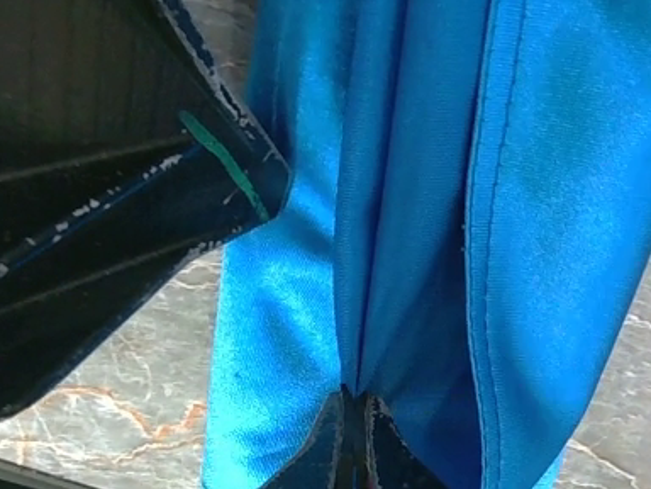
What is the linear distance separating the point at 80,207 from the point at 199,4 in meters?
0.06

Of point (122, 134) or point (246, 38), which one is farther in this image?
point (246, 38)

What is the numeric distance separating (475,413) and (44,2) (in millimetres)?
116

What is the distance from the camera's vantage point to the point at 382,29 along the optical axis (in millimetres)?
126

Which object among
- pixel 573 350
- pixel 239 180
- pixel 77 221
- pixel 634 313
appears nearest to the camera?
pixel 77 221

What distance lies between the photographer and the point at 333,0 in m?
0.13

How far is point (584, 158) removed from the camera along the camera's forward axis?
0.13m

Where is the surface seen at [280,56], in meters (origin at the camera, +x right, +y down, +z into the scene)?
(-0.008, -0.036, 0.132)

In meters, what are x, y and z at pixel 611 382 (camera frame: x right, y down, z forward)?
(0.077, 0.037, 0.172)

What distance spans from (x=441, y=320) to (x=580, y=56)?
0.191 ft

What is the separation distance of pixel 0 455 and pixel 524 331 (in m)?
0.15

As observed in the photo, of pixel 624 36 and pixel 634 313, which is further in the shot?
pixel 634 313

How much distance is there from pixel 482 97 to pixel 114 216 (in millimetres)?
71

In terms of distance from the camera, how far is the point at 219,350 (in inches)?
6.45

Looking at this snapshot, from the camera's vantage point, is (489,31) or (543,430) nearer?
(489,31)

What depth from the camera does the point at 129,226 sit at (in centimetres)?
10.1

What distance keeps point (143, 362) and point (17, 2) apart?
0.12m

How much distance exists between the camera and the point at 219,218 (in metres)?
0.12

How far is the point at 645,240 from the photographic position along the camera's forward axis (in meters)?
0.14

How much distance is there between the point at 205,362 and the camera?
17.0cm

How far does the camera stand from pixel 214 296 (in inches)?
6.37

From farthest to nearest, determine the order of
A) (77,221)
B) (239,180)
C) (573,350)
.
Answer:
1. (573,350)
2. (239,180)
3. (77,221)

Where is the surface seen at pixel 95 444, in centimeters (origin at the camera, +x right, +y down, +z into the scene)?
(-6.3, 5.5, 18.2)
